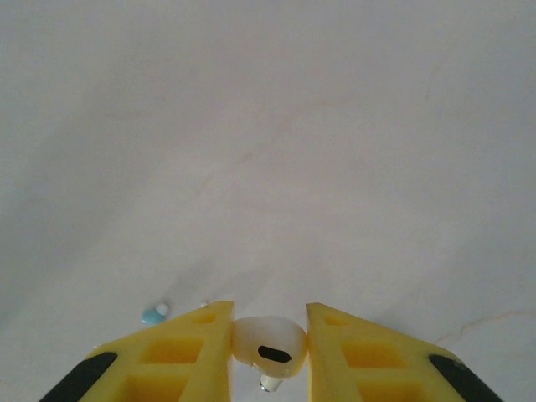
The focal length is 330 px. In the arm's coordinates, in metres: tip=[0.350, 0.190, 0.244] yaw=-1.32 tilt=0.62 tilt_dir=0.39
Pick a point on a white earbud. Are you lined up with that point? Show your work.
White earbud: pixel (270, 339)
Going straight down, the gripper lands at: (271, 318)
Offset right in the image ≈ 0.000 m
Offset up in the image ≈ -0.003 m
Image right, in the arm's axes = (cos(yaw), sin(yaw)) = (cos(-1.32), sin(-1.32)) = (0.248, -0.969)
Image up, in the arm's axes = (-sin(yaw), cos(yaw)) = (0.969, 0.248)
Move = offset right × image right + offset up × image up = 0.000 × (0.248, -0.969) + (-0.003) × (0.969, 0.248) = (-0.003, -0.001) m
New position = tip + move = (0.350, 0.190) + (-0.003, -0.001) = (0.347, 0.189) m
Length of the move = √((-0.003)² + (-0.001)²) = 0.003 m
Lined up (within 0.02 m)? 0.003 < 0.02, so yes
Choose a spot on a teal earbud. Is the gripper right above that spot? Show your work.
Teal earbud: pixel (153, 315)
Going straight down, the gripper lands at: (271, 318)
Offset right in the image ≈ -0.140 m
Offset up in the image ≈ -0.047 m
Image right, in the arm's axes = (cos(yaw), sin(yaw)) = (cos(-1.32), sin(-1.32)) = (0.248, -0.969)
Image up, in the arm's axes = (-sin(yaw), cos(yaw)) = (0.969, 0.248)
Move = offset right × image right + offset up × image up = -0.140 × (0.248, -0.969) + (-0.047) × (0.969, 0.248) = (-0.080, 0.124) m
New position = tip + move = (0.350, 0.190) + (-0.080, 0.124) = (0.270, 0.314) m
Length of the move = √((-0.080)² + 0.124²) = 0.148 m
Lined up (within 0.02 m)? 0.148 ≥ 0.02, so no
